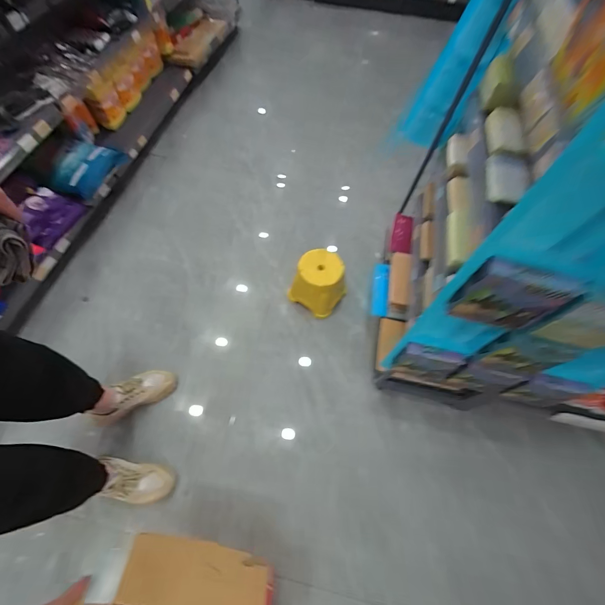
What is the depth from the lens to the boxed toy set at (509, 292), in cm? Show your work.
Edges: (448, 313), (586, 291)
True size across the view ≈ 18.3 cm
Size in the image = sqrt((586 - 448)^2 + (313 - 291)^2) = 140 px
Focal length ≈ 310 px
Depth = focal length * true size / size in the image = 310 * 18.3 / 140 = 40.5 cm
